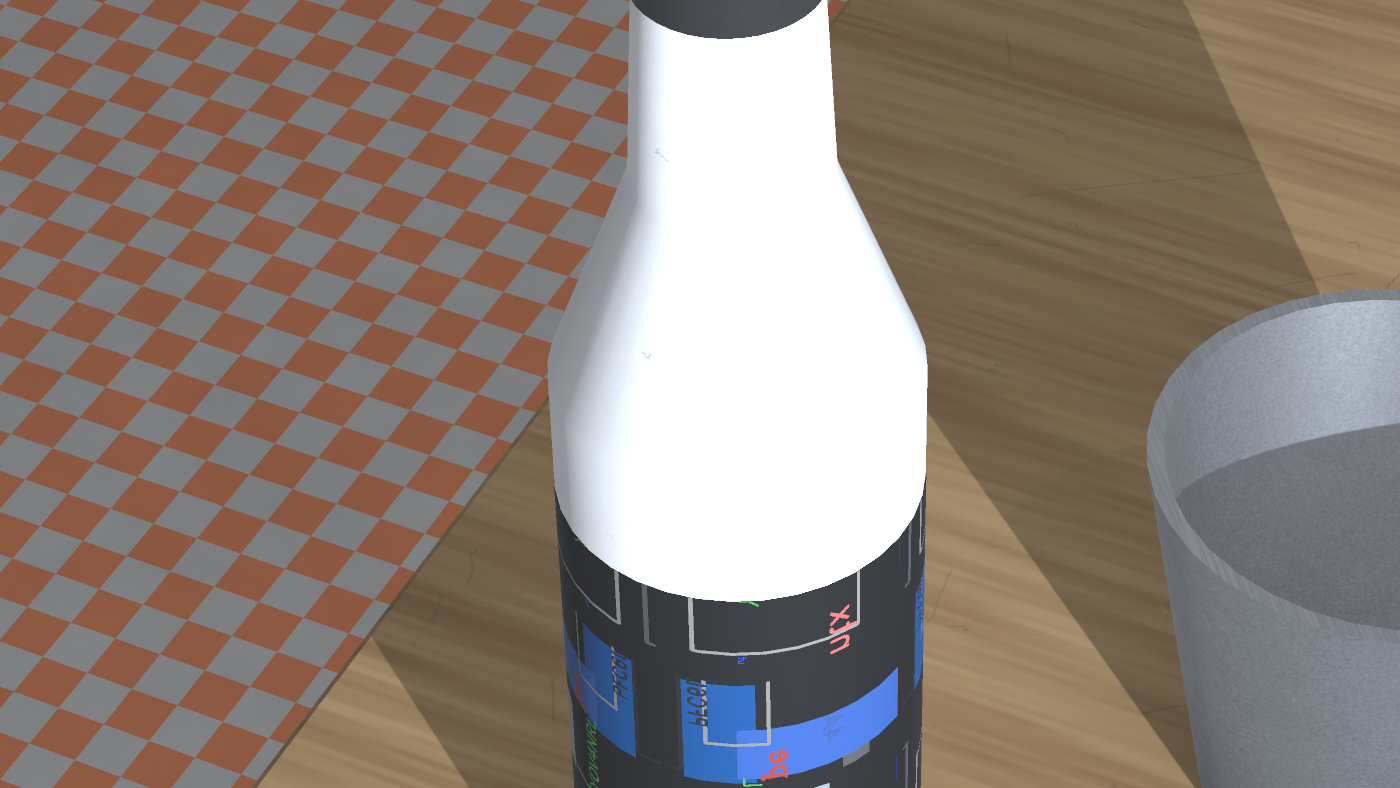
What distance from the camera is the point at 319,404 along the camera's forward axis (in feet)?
7.225

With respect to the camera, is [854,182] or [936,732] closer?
[936,732]

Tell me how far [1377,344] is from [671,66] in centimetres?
20.5

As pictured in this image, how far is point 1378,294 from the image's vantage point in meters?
0.751

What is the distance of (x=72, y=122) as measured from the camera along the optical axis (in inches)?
93.85

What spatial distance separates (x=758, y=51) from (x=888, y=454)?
0.078 metres

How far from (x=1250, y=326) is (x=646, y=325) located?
160mm

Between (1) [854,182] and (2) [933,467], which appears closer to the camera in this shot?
(2) [933,467]

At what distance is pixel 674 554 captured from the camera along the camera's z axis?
25.34 inches

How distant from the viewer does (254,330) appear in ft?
7.372

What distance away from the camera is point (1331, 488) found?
0.772 m

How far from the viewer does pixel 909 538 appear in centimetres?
66.2

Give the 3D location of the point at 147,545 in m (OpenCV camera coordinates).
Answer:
(-0.283, 0.078, 2.126)

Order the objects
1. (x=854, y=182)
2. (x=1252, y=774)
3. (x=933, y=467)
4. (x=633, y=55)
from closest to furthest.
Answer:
(x=633, y=55)
(x=1252, y=774)
(x=933, y=467)
(x=854, y=182)

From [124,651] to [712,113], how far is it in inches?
59.33

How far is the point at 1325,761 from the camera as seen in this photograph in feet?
2.362

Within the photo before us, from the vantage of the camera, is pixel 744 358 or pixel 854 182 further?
pixel 854 182

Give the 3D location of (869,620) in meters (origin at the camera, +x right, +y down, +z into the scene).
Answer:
(0.027, 0.036, 0.662)

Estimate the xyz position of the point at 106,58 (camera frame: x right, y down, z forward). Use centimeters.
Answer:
(-34.7, -19.6, 242.7)

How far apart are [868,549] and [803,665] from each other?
2.3cm

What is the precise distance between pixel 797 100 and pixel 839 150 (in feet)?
1.007

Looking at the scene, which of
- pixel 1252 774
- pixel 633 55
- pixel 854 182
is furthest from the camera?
pixel 854 182

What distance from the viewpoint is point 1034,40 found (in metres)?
0.938
